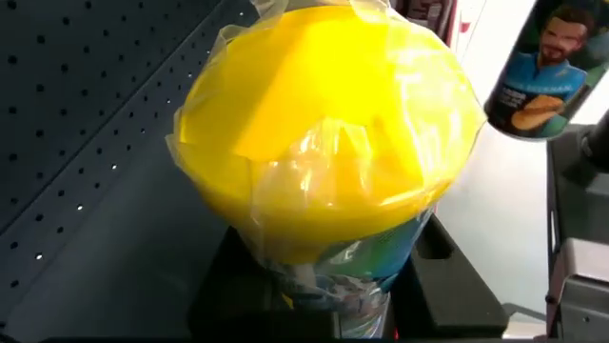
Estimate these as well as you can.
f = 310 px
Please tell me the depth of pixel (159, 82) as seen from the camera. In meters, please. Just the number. 0.363
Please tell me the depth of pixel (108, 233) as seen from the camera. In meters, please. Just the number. 0.294
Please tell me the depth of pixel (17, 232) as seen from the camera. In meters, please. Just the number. 0.252
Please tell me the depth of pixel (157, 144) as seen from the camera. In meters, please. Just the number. 0.359
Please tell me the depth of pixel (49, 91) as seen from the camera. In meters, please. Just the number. 0.252
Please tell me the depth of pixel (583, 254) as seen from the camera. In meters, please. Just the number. 0.389
